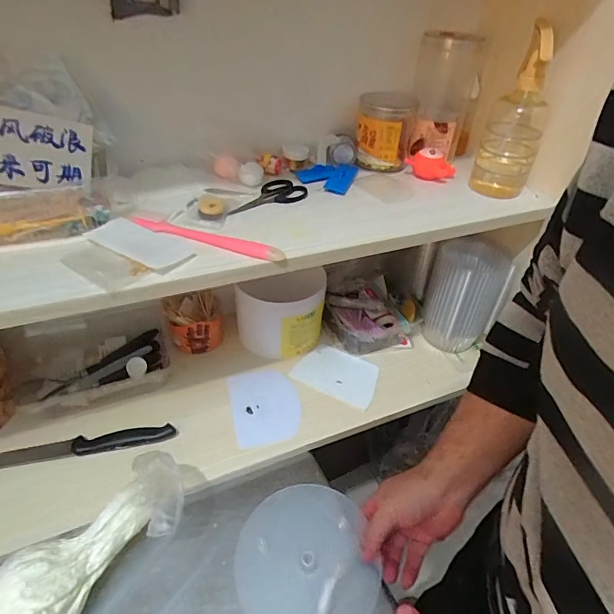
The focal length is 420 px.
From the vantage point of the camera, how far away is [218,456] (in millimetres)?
537

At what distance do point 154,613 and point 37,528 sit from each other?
0.17m

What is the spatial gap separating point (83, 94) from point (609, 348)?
53.0cm

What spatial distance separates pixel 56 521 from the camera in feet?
1.56

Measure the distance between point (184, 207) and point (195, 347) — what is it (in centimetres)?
25.0

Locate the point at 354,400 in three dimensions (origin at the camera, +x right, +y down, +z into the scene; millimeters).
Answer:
(70, 139, 622)

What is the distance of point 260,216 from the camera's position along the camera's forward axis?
498 millimetres

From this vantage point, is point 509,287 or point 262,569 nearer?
point 262,569

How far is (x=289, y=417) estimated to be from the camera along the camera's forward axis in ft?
1.94

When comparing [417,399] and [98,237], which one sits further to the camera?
[417,399]

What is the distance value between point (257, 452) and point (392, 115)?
488 mm

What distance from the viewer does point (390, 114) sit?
0.58 m

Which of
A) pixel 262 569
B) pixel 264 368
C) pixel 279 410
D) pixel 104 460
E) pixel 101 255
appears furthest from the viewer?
pixel 264 368

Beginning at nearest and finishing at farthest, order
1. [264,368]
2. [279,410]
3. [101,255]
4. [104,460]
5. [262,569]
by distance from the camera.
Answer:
[101,255] → [262,569] → [104,460] → [279,410] → [264,368]

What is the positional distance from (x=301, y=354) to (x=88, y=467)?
0.33m

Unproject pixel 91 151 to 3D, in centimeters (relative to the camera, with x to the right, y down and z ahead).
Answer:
(-24.2, -17.5, 46.9)

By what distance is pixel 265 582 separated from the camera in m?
0.43

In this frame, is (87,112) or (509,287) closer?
(87,112)

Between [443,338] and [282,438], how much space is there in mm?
313

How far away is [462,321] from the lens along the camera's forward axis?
26.01 inches

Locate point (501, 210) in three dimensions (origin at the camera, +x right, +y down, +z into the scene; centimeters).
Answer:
(25.1, -12.4, 54.0)

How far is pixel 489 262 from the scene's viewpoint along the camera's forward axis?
63.9 cm

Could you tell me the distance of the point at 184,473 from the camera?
51.5cm
